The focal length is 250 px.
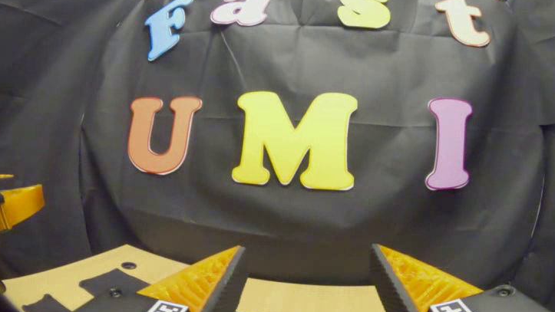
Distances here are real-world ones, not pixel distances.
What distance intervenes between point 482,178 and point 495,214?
15.7cm

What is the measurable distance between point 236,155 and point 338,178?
0.310 m

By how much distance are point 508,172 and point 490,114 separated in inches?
9.07

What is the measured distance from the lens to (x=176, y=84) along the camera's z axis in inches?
30.45

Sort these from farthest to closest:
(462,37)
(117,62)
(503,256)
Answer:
1. (117,62)
2. (462,37)
3. (503,256)

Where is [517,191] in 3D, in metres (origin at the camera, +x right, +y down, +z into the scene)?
(0.792, 0.145, 0.519)

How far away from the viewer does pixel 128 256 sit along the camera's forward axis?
706mm

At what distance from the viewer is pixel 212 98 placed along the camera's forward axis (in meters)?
0.758

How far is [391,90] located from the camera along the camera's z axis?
0.652m

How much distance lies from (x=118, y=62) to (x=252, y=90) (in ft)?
2.067

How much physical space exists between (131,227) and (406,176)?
0.966 m

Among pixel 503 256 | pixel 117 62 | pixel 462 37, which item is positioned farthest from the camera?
pixel 117 62

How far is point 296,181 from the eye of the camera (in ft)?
2.255

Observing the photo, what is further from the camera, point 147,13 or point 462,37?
point 147,13

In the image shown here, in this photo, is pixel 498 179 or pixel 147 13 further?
pixel 147 13

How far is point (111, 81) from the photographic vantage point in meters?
0.776

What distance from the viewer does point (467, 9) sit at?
0.597 metres

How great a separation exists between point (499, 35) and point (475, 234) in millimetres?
880

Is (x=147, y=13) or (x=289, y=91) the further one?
(x=147, y=13)

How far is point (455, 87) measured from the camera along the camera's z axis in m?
0.605

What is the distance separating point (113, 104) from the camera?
78.1 centimetres

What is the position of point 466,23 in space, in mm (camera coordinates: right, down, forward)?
(712, -593, 603)

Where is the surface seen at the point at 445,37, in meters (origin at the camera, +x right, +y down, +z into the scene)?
(0.588, -0.487, 0.631)
